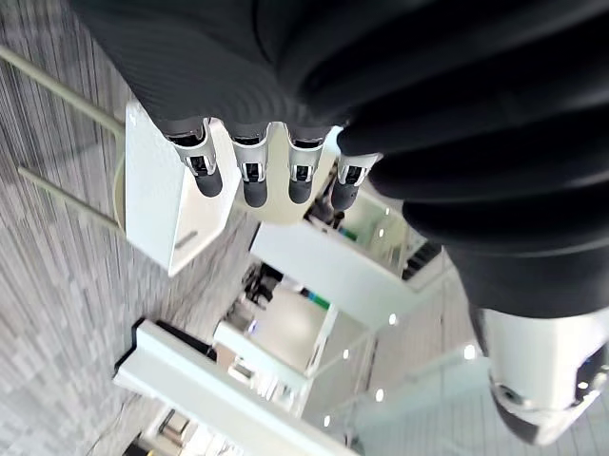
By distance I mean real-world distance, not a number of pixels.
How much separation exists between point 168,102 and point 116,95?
1.215 meters

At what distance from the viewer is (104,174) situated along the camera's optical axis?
3.880 ft

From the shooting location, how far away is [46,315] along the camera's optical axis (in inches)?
53.36

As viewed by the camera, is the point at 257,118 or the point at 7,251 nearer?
the point at 257,118

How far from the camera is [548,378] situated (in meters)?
0.147

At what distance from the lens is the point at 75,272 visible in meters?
1.373

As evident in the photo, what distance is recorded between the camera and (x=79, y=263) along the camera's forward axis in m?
1.365

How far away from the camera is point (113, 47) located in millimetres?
74

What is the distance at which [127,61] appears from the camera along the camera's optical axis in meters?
0.080

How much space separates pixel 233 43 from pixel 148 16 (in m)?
0.019

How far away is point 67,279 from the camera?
53.13 inches

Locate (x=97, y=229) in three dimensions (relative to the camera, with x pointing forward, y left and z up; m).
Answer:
(1.341, 1.000, 0.035)

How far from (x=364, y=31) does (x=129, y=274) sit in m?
2.195

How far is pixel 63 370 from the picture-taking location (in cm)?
179.4

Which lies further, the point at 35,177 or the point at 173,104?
the point at 35,177

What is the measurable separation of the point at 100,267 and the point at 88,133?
81.3 centimetres

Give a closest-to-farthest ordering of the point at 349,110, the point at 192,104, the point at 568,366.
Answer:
the point at 349,110 → the point at 192,104 → the point at 568,366

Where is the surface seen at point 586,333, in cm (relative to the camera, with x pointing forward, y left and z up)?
(12.5, -11.9, -4.2)

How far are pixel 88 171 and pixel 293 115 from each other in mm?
1332

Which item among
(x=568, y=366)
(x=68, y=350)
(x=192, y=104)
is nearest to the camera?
(x=192, y=104)

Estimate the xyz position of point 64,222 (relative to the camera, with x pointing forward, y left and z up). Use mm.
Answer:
(1136, 980, 56)

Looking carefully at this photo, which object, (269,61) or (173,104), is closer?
(269,61)
